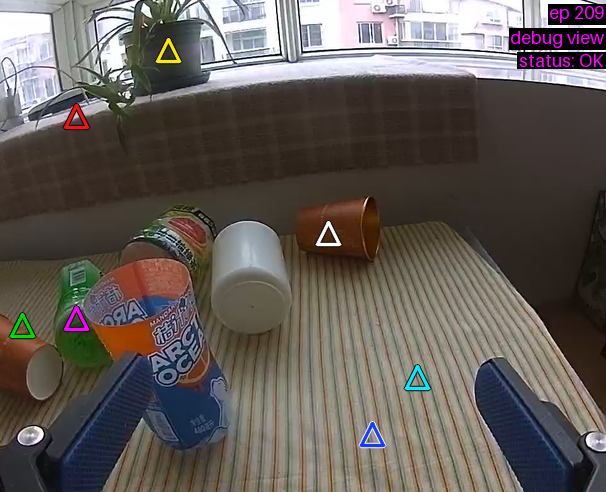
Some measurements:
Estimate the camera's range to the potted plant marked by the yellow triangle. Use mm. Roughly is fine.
565
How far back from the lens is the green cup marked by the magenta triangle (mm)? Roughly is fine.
294
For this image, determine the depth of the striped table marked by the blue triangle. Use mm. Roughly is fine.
250
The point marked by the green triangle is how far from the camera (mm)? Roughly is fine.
379
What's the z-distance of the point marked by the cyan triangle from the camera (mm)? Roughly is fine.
290
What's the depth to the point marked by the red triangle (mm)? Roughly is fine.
487
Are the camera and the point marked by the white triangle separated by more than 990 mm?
no
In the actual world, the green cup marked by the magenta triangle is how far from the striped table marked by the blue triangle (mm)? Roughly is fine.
258
